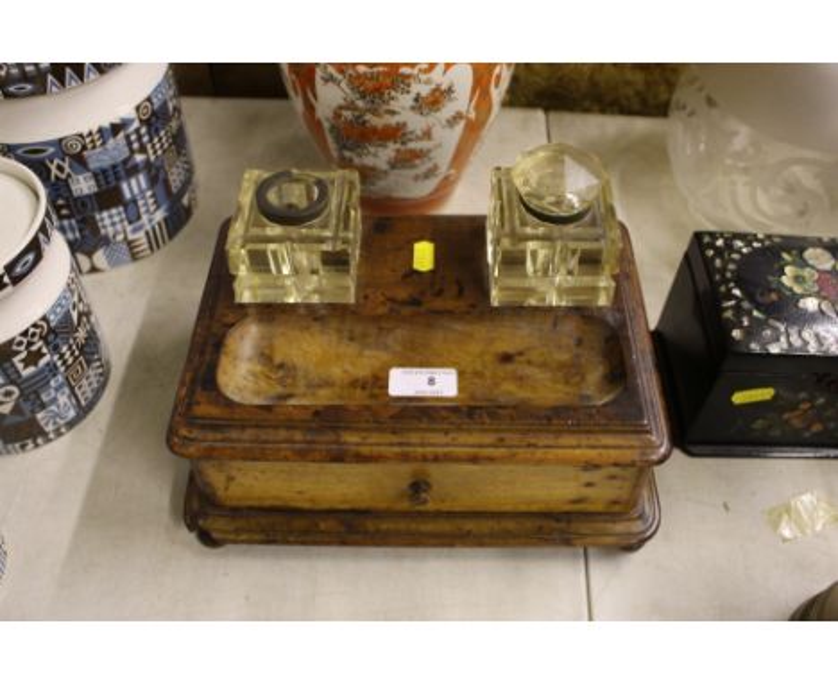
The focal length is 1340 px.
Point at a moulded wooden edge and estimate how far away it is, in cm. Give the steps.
Position in the image: (421, 527)
Endpoints: (185, 520), (654, 527)
Span in pixels = √((654 − 185)² + (527 − 520)²) = 469 px
Actual span ≈ 29.5 cm
Depth = focal length × actual span ÷ span in pixels = 1340 × 29.5 ÷ 469 = 84.3 cm
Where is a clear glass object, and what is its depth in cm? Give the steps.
Position in the image: (552, 231)
Endpoints: (552, 305), (554, 144)
Span in pixels = √((554 − 552)² + (305 − 144)²) = 161 px
Actual span ≈ 10.1 cm
Depth = focal length × actual span ÷ span in pixels = 1340 × 10.1 ÷ 161 = 84.1 cm
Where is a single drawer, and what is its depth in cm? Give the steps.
Position in the image: (419, 487)
Endpoints: (197, 480), (638, 487)
Span in pixels = √((638 − 197)² + (487 − 480)²) = 441 px
Actual span ≈ 26.9 cm
Depth = focal length × actual span ÷ span in pixels = 1340 × 26.9 ÷ 441 = 81.7 cm
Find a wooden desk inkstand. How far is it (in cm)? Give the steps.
Position in the image: (423, 371)
Endpoints: (179, 385), (652, 357)
Span in pixels = √((652 − 179)² + (385 − 357)²) = 474 px
Actual span ≈ 29.4 cm
Depth = focal length × actual span ÷ span in pixels = 1340 × 29.4 ÷ 474 = 83.1 cm
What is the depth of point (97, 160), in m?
0.916
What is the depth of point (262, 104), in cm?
116.0
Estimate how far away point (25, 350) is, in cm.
82.6
